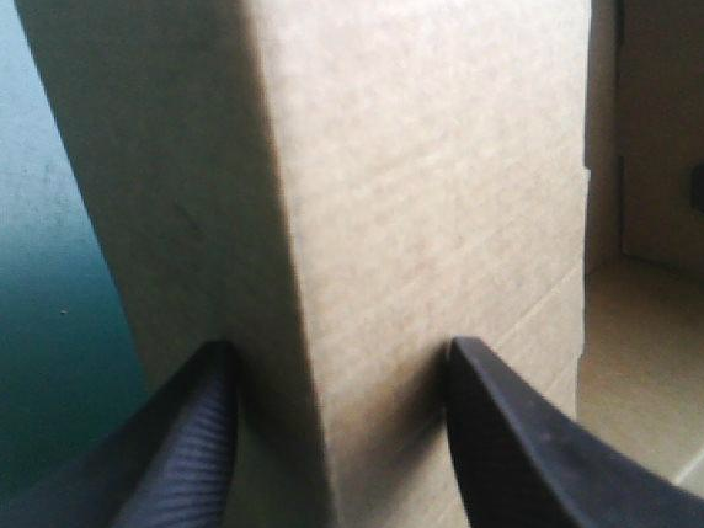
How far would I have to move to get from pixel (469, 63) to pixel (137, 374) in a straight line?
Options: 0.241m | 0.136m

0.241m

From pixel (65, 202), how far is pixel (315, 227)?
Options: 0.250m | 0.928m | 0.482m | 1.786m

0.250m

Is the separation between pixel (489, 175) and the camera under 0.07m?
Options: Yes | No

No

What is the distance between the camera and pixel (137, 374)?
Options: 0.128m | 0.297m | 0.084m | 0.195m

0.297m

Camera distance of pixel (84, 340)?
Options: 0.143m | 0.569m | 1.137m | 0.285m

0.285m

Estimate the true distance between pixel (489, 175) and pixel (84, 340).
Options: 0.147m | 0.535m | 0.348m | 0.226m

0.226m

